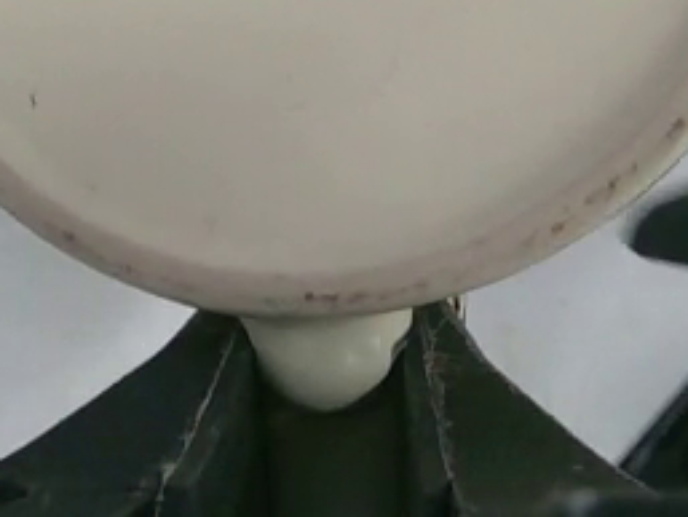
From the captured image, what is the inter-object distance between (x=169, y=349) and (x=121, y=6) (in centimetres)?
3.5

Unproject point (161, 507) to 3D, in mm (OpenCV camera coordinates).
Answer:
(-12, 16, 72)

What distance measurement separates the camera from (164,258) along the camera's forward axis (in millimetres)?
102

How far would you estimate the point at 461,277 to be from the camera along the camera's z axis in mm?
99

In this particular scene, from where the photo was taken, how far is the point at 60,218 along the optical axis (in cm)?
10.2

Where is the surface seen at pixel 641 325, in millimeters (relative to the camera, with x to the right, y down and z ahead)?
(175, 39, 622)

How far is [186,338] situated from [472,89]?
40 millimetres

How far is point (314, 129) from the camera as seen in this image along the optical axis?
0.323 feet

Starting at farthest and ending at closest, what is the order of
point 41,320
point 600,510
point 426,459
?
point 41,320, point 426,459, point 600,510

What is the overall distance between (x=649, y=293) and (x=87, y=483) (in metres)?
0.587

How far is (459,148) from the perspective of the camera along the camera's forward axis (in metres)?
0.097

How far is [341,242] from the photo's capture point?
0.100 meters

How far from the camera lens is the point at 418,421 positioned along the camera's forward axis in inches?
3.66

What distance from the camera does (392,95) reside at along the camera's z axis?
0.318 ft

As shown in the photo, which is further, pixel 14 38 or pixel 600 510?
pixel 14 38

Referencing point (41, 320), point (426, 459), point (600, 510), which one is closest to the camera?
point (600, 510)

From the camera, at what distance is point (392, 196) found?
99 millimetres

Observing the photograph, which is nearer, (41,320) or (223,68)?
(223,68)

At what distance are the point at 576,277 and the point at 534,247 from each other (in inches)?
20.05

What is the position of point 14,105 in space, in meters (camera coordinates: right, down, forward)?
(-0.032, -0.015, 0.101)

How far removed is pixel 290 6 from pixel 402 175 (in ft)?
0.062

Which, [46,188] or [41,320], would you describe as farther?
[41,320]

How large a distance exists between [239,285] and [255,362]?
0.036 ft
